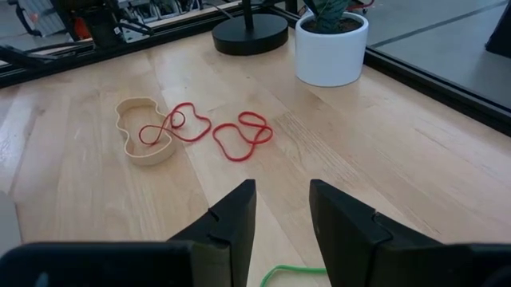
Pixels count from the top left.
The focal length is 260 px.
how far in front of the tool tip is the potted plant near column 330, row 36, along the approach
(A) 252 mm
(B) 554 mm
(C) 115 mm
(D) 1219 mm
(A)

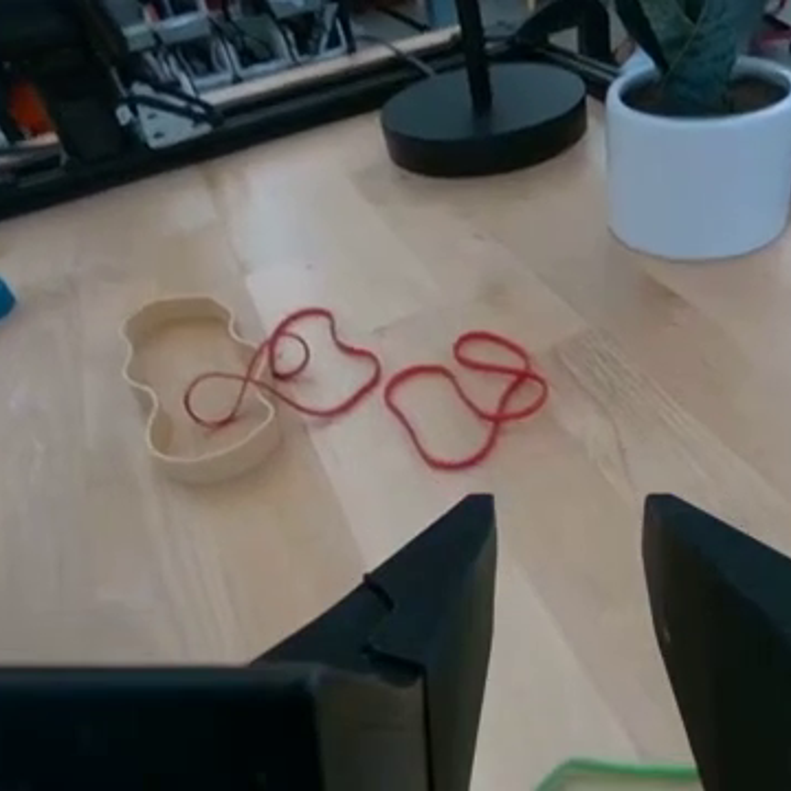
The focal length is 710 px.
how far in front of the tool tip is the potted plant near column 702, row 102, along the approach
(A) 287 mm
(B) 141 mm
(A)

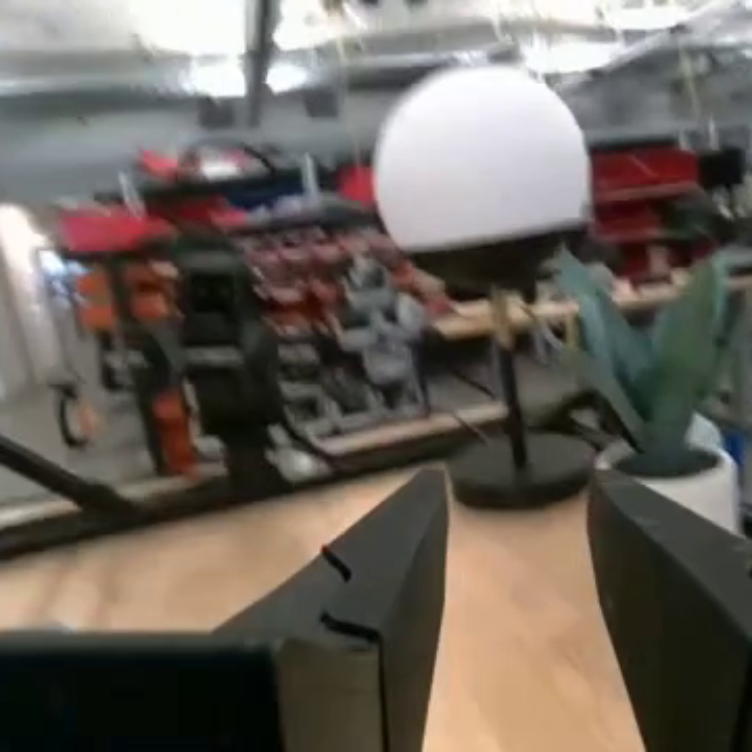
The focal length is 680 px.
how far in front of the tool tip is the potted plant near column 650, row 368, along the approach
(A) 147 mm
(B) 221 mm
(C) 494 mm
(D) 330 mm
(D)

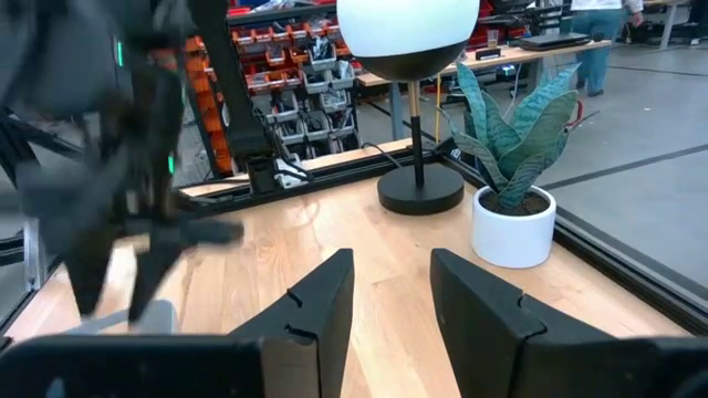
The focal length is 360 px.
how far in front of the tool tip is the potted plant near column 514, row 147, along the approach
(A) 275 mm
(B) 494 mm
(A)

